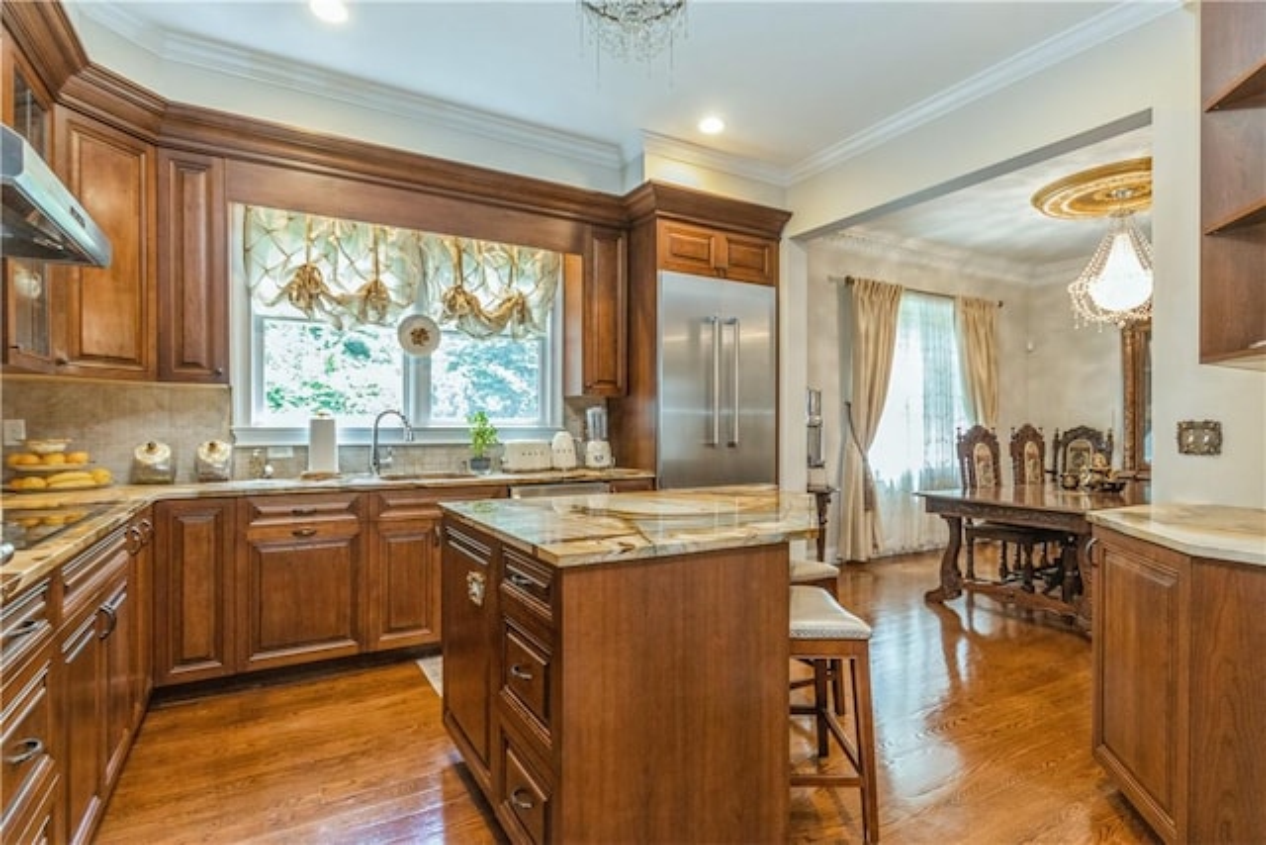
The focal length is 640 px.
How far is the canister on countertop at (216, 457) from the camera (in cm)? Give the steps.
Opposite edges: (214, 439), (214, 481)
True span ≈ 20.5 cm
Span in the image = 481 - 439 = 42 px
Distance from the camera = focal length × true span / span in the image = 640 × 20.5 / 42 = 312.4 cm
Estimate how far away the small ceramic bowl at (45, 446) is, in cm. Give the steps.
Opposite edges: (23, 447), (69, 444)
True span ≈ 18.7 cm
Span in the image = √((69 - 23)² + (447 - 444)²) = 46 px
Distance from the camera = focal length × true span / span in the image = 640 × 18.7 / 46 = 260.2 cm
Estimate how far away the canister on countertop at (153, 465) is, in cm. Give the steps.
Opposite edges: (132, 462), (174, 462)
True span ≈ 20.1 cm
Span in the image = 174 - 132 = 42 px
Distance from the camera = focal length × true span / span in the image = 640 × 20.1 / 42 = 306.3 cm
